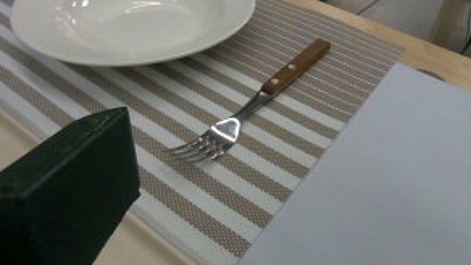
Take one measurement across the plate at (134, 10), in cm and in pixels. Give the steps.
Actual span ≈ 20.6 cm
Edges: (12, 11), (252, 11)
Span in the image = 252 − 12 = 240 px
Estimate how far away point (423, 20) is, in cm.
192.4
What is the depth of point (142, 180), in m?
0.229
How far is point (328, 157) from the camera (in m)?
0.256
